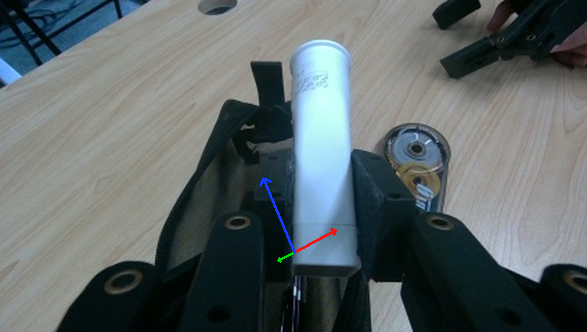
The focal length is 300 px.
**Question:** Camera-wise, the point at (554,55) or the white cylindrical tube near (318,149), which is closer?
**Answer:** Comparing the point at (554,55) with the white cylindrical tube near (318,149), the nearer to the camera is the white cylindrical tube near (318,149).

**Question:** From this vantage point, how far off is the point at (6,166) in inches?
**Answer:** The photo places the point at (6,166) at a depth of 10.0 inches.

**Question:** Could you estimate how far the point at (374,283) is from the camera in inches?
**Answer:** Measured from the camera, the point at (374,283) is 7.3 inches away.

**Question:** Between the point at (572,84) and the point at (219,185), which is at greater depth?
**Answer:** Given the point at (572,84) and the point at (219,185), the farther one from the lens is the point at (572,84).

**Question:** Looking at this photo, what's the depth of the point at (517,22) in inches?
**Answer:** The z-distance from the camera to the point at (517,22) is 9.2 inches.

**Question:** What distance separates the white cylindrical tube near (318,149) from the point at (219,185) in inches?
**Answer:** As the crow flies, the white cylindrical tube near (318,149) to the point at (219,185) is 5.6 inches.

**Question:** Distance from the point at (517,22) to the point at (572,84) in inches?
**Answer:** The distance from the point at (572,84) to the point at (517,22) is 3.7 inches.

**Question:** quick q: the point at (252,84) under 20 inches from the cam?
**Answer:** yes

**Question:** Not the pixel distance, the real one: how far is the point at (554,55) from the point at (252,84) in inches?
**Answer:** The straight-line distance between the point at (554,55) and the point at (252,84) is 11.4 inches.

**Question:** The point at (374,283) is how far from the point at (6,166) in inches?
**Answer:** The distance of the point at (6,166) from the point at (374,283) is about 12.3 inches.

